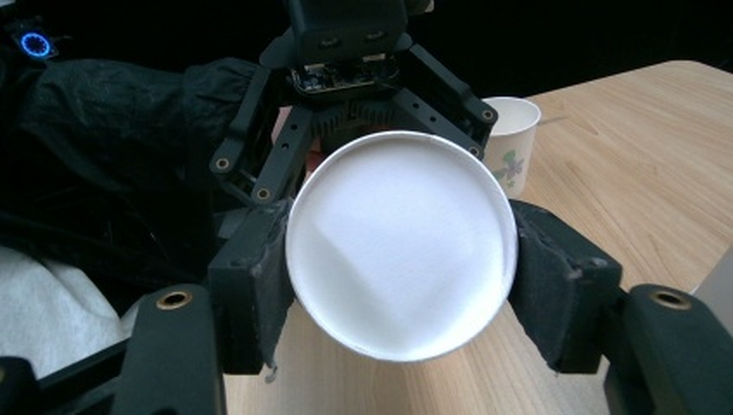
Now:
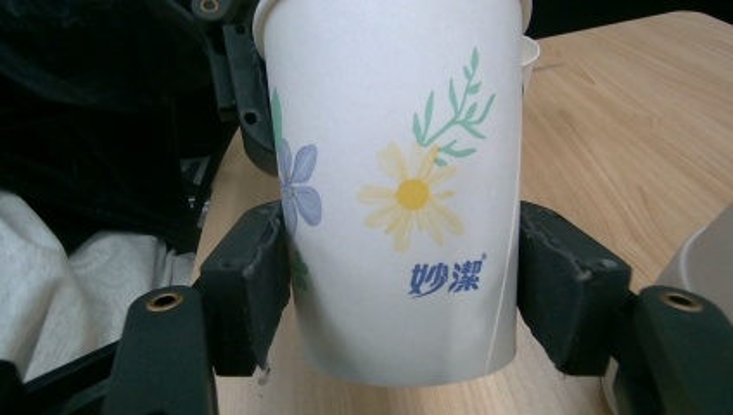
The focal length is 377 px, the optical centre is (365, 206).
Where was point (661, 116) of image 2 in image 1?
[665, 164]
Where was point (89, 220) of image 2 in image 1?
[135, 286]
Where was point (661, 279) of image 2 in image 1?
hidden
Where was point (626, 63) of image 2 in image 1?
[627, 113]
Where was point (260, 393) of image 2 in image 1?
out of view
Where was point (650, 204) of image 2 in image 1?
[662, 252]
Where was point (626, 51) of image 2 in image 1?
[626, 101]
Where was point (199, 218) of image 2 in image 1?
hidden
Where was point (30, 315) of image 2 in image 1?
hidden
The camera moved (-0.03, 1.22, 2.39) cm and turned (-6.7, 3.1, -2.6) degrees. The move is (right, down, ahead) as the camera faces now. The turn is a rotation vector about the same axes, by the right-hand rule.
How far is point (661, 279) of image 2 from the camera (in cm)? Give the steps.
Match in image 1: hidden, so can't triangulate
Estimated depth ≈ 14.6 cm
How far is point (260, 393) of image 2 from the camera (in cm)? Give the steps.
Match in image 1: out of view, so can't triangulate
Estimated depth ≈ 21.9 cm
